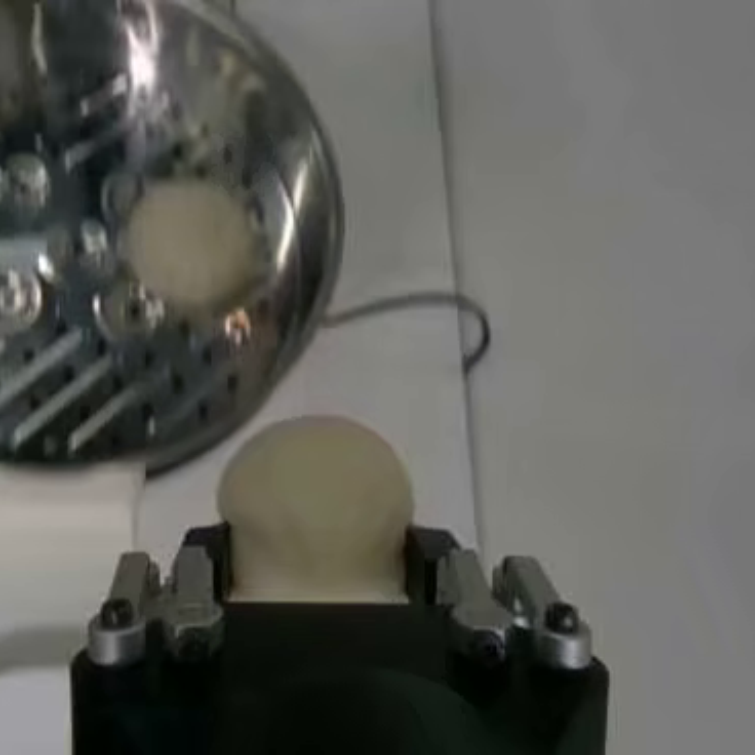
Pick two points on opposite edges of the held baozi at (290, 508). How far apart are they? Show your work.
Actual size ≈ 6.5 cm
Endpoints: (218, 508), (413, 508)
Apparent size = 413 - 218 = 195 px
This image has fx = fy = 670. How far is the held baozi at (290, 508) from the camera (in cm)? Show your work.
Distance from the camera = focal length * actual size / apparent size = 670 * 6.5 / 195 = 22.3 cm
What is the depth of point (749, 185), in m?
0.762
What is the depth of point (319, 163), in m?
0.385
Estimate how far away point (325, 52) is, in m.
0.683
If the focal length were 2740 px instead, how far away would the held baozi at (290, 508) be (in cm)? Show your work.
Distance from the camera = focal length * actual size / apparent size = 2740 * 6.5 / 195 = 91.3 cm
